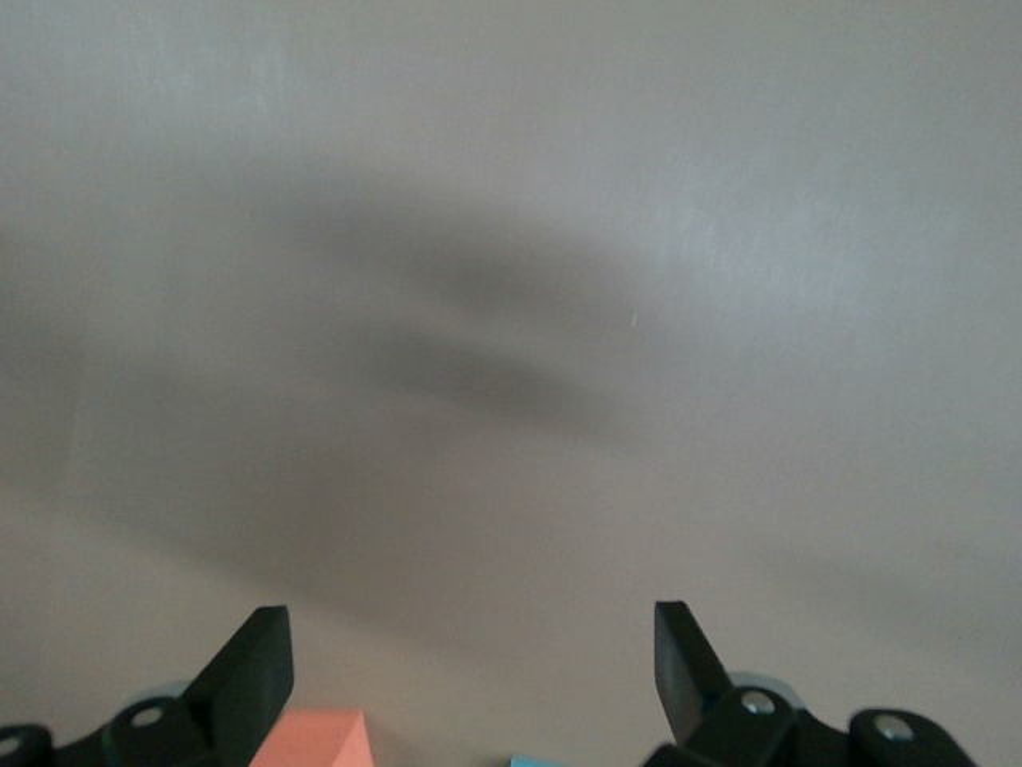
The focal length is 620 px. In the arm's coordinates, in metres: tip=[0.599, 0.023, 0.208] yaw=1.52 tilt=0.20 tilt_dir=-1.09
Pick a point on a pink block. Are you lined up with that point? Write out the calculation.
Pink block: at (324, 735)
Where the gripper would land: (554, 411)
Error right in the image ~ -0.152 m
Error up in the image ~ -0.226 m
Image right, in the arm's axes = (cos(yaw), sin(yaw)) = (cos(1.52), sin(1.52)) = (0.051, 0.999)
Image up, in the arm's axes = (-sin(yaw), cos(yaw)) = (-0.999, 0.051)
Move = error right * image right + error up * image up = -0.152 * (0.051, 0.999) + (-0.226) * (-0.999, 0.051) = (0.218, -0.163) m
New position = tip + move = (0.599, 0.023) + (0.218, -0.163) = (0.817, -0.140) m
Distance to move = sqrt(0.218**2 + (-0.163)**2) = 0.272 m
Lined up (within 0.02 m)? 0.272 >= 0.02, so no
